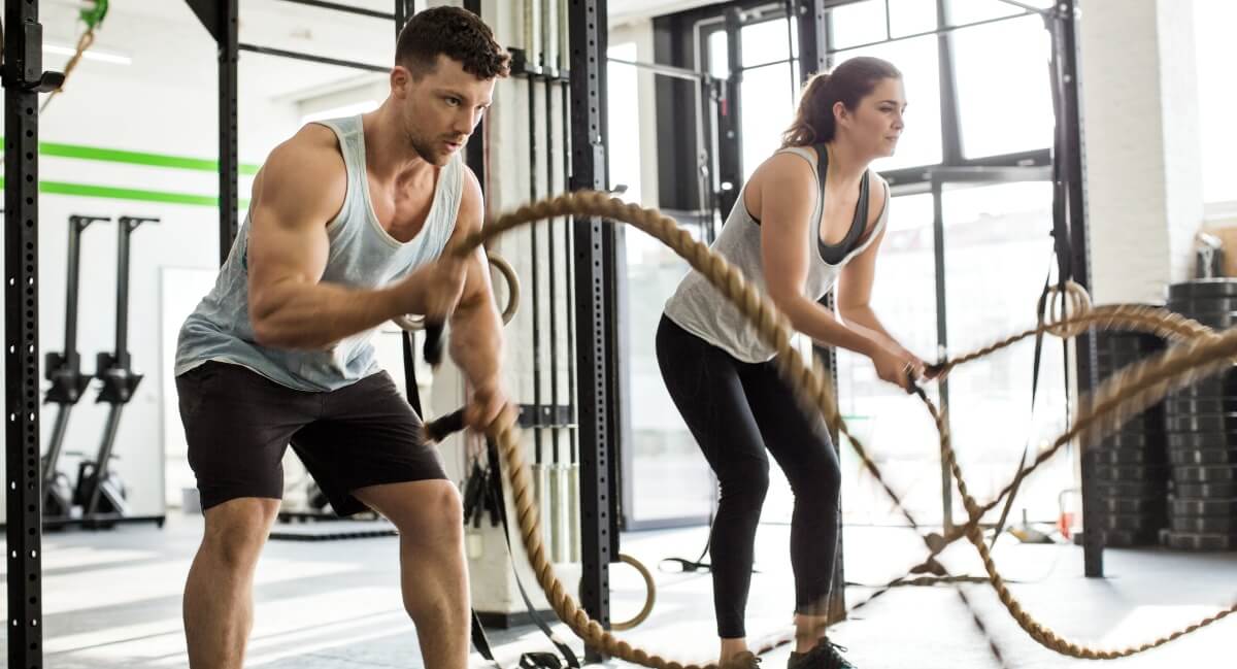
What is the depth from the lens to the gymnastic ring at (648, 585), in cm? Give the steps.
Edges: (630, 554), (620, 631)
Actual size across the line of sight ≈ 17.6 cm
Apparent size = sqrt((630 - 620)^2 + (631 - 554)^2) = 78 px
Focal length ≈ 1270 px
Distance = focal length * actual size / apparent size = 1270 * 17.6 / 78 = 286.6 cm
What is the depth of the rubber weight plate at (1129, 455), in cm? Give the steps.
Edges: (1095, 455), (1164, 457)
Actual size across the line of sight ≈ 33.6 cm
Apparent size = sqrt((1164 - 1095)^2 + (457 - 455)^2) = 69 px
Distance = focal length * actual size / apparent size = 1270 * 33.6 / 69 = 618.4 cm
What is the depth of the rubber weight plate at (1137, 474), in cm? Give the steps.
Edges: (1096, 473), (1168, 473)
Actual size across the line of sight ≈ 35.1 cm
Apparent size = 1168 - 1096 = 72 px
Distance = focal length * actual size / apparent size = 1270 * 35.1 / 72 = 619.1 cm
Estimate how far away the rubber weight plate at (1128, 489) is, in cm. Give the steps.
Edges: (1098, 489), (1166, 489)
Actual size across the line of sight ≈ 33.3 cm
Apparent size = 1166 - 1098 = 68 px
Distance = focal length * actual size / apparent size = 1270 * 33.3 / 68 = 621.9 cm
